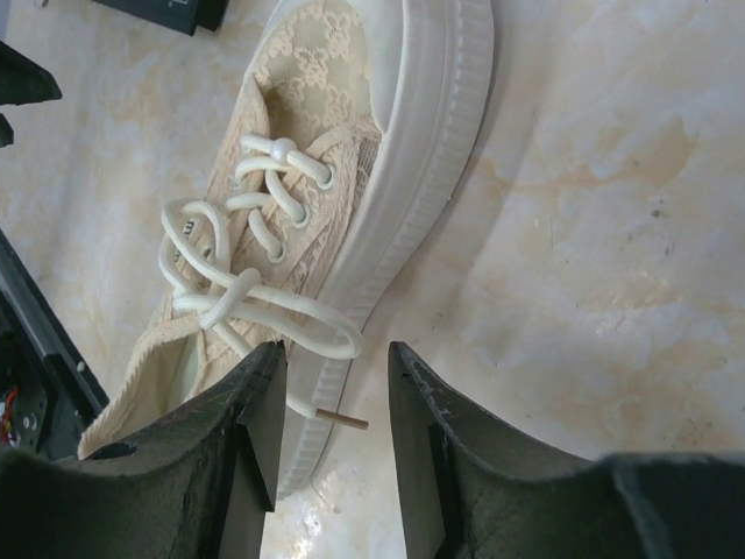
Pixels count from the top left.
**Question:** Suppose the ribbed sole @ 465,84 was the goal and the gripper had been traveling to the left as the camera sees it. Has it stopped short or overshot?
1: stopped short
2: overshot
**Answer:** 2

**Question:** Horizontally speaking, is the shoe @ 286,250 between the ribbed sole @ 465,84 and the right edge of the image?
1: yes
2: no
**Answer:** 2

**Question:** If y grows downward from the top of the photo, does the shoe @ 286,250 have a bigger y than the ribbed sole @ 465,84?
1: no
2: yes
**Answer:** 2

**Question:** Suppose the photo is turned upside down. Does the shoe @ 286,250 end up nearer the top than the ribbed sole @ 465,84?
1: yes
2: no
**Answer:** 1

